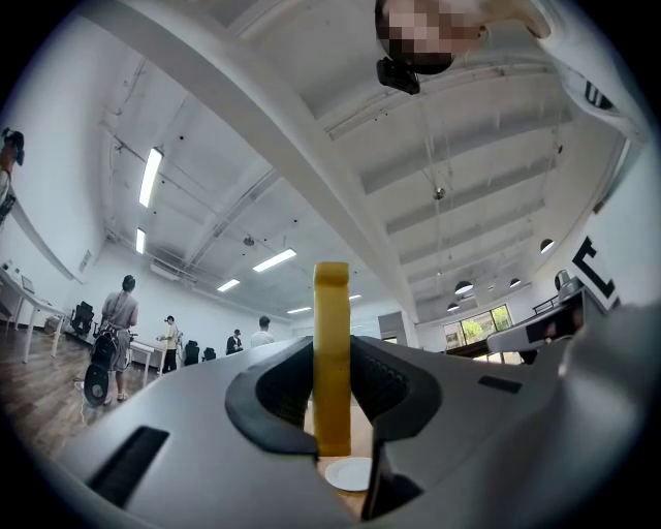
In the comparison between point column 378, row 183 and the bread at pixel column 331, row 356, the closer to the camera is the bread at pixel column 331, row 356.
The camera is separated from point column 231, row 283 by 393cm.
The front-to-back separation from point column 440, row 167 back to point column 209, row 352 is 179cm.
As the crow flies, point column 209, row 352 to the bread at pixel column 331, row 356 is 638cm.
The depth of point column 289, row 290 is 613cm.
The Euclidean distance from point column 231, row 283 to point column 289, row 290 measures 254cm.
distance from point column 378, row 183 to point column 253, row 164 is roughly 213cm
